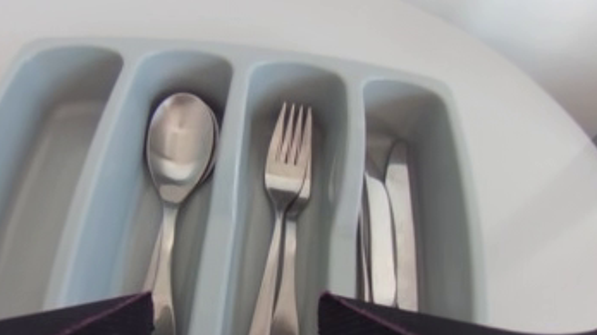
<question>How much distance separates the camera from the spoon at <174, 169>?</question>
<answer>~22.0 centimeters</answer>
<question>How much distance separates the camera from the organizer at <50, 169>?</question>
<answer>~22.3 centimeters</answer>
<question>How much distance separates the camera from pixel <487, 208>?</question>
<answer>~26.5 centimeters</answer>
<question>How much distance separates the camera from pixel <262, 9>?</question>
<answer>~34.8 centimeters</answer>
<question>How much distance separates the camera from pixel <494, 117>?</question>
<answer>~32.2 centimeters</answer>
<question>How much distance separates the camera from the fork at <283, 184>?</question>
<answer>~23.4 centimeters</answer>
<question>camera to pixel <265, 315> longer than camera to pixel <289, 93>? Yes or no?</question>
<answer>no</answer>
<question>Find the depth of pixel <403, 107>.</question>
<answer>~24.6 centimeters</answer>
